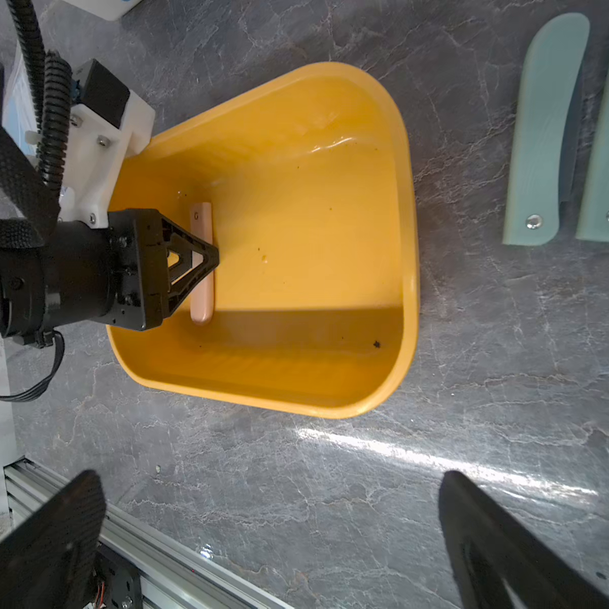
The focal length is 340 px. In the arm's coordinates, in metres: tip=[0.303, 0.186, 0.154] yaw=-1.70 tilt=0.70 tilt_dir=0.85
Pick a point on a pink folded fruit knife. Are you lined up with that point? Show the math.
Pink folded fruit knife: pixel (202, 306)
Where the gripper would land, going straight down: (367, 398)
Error right in the image: about -0.165 m
Error up in the image: about 0.023 m
Image right, in the arm's axes = (cos(yaw), sin(yaw)) = (cos(-1.70), sin(-1.70)) = (-0.129, -0.992)
Image up, in the arm's axes = (-sin(yaw), cos(yaw)) = (0.992, -0.129)
Move = error right * image right + error up * image up = -0.165 * (-0.129, -0.992) + 0.023 * (0.992, -0.129) = (0.044, 0.161) m
Target = tip + move = (0.303, 0.186) + (0.044, 0.161) = (0.347, 0.347) m
Distance to move = sqrt(0.044^2 + 0.161^2) = 0.167 m
Lined up (within 0.02 m)? 0.167 >= 0.02, so no
